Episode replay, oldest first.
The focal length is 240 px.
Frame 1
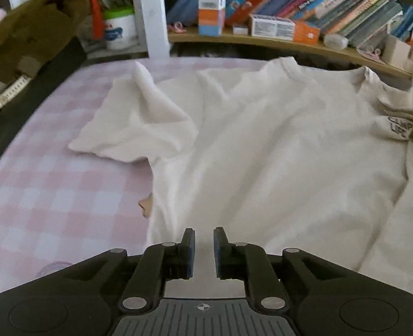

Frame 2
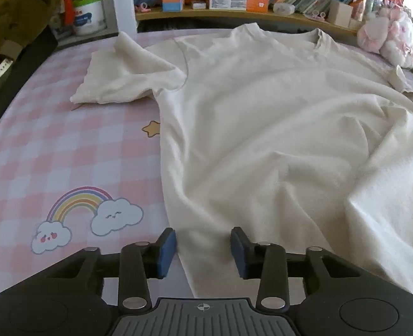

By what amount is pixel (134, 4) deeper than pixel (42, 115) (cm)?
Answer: Approx. 18.5 cm.
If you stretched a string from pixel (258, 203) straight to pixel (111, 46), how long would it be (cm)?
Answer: Approx. 41.4 cm.
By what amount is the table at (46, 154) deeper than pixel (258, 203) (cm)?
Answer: Approx. 3.4 cm.
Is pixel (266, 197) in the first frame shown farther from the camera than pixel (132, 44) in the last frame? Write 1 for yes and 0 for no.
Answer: 0
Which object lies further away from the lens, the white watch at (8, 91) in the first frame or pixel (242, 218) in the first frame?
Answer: The white watch at (8, 91) in the first frame.
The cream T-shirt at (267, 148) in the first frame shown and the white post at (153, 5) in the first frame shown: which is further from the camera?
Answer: The white post.
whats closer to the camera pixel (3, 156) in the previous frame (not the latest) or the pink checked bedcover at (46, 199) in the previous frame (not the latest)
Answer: The pink checked bedcover at (46, 199) in the previous frame (not the latest).
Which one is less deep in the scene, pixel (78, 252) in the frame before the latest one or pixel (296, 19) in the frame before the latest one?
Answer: Pixel (78, 252) in the frame before the latest one.
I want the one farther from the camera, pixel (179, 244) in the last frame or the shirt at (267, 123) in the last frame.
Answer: The shirt at (267, 123) in the last frame.
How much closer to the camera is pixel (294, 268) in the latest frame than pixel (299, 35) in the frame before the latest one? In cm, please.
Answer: 30.7 cm.
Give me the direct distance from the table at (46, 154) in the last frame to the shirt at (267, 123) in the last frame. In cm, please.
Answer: Approx. 24.1 cm.
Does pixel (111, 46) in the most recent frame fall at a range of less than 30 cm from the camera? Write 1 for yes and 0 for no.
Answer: 0
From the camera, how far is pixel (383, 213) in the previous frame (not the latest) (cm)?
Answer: Approx. 18.3 cm.
